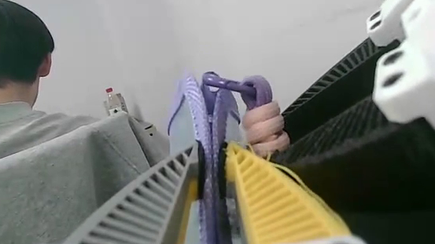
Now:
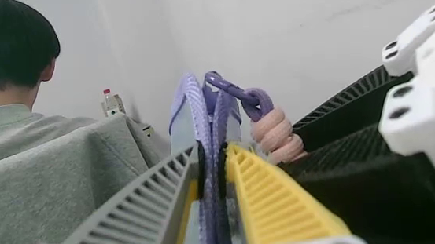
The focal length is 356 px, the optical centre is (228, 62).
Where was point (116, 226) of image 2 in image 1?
on the gripper
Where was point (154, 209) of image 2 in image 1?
on the gripper
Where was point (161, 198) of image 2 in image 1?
on the gripper
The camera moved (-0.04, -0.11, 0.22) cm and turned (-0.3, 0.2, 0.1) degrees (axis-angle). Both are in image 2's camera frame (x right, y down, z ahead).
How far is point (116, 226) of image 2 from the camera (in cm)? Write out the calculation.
In image 1: it moves with the camera, so can't triangulate
Depth ≈ 8.0 cm
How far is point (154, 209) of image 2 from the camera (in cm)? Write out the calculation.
In image 1: it moves with the camera, so can't triangulate
Depth ≈ 8.8 cm
